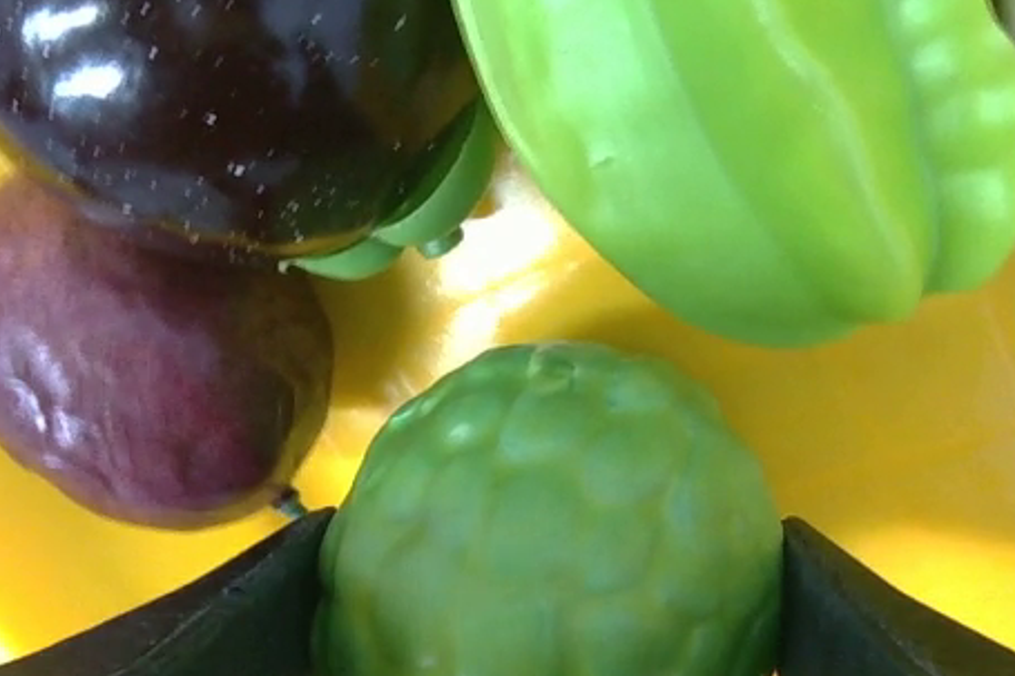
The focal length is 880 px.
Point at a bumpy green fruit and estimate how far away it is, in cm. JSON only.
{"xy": [549, 623], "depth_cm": 10.6}
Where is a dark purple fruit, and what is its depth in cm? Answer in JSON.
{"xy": [152, 378], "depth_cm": 12.9}
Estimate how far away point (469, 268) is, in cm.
15.9
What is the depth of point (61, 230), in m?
0.126
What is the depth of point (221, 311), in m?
0.133
